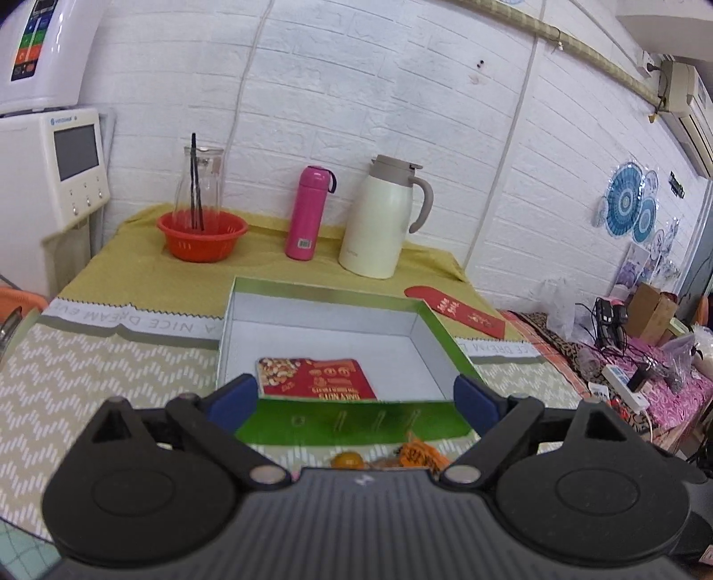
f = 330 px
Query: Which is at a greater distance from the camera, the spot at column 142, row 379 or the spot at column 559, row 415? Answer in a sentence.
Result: Between the spot at column 142, row 379 and the spot at column 559, row 415, the greater distance from the camera belongs to the spot at column 142, row 379.
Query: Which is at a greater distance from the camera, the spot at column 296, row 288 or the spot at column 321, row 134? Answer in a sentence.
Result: Between the spot at column 296, row 288 and the spot at column 321, row 134, the greater distance from the camera belongs to the spot at column 321, row 134.
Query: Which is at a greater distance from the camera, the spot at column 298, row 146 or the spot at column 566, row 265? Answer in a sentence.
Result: Between the spot at column 298, row 146 and the spot at column 566, row 265, the greater distance from the camera belongs to the spot at column 566, row 265.
